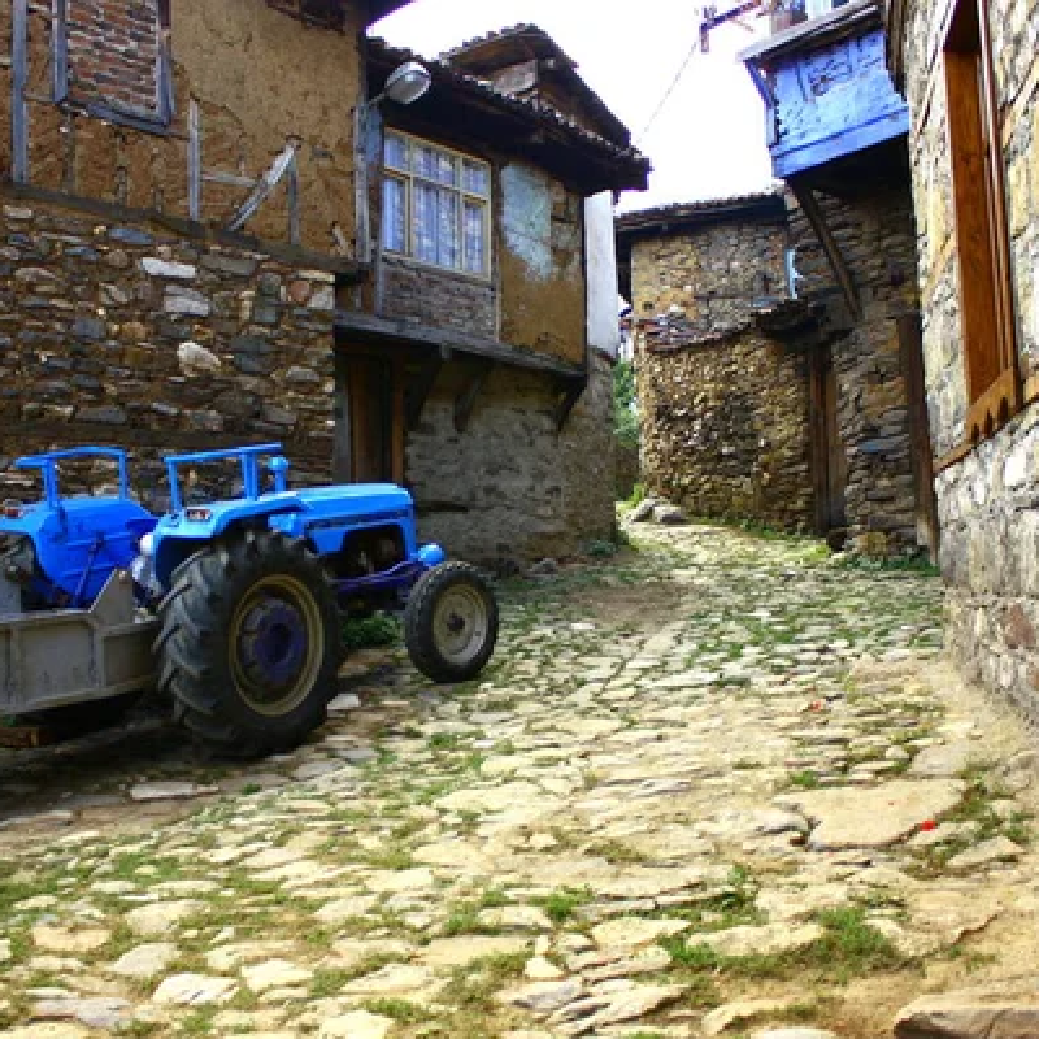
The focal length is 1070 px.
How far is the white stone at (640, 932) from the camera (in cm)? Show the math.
Edge pixels: (591, 936), (690, 924)
Real size: about 22.9 cm
Size in the image = sqrt((690 - 591)^2 + (936 - 924)^2) = 100 px
Depth = focal length * real size / size in the image = 1070 * 22.9 / 100 = 245.0 cm
